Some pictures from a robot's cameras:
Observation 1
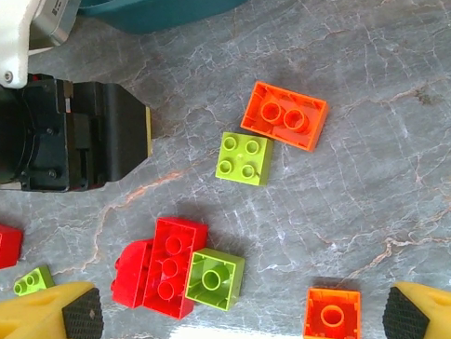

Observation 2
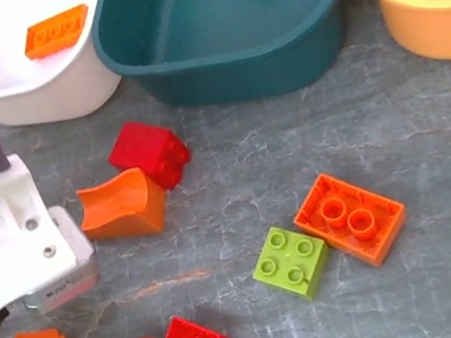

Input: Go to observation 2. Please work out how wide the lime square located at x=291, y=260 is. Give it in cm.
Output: 3.5 centimetres.
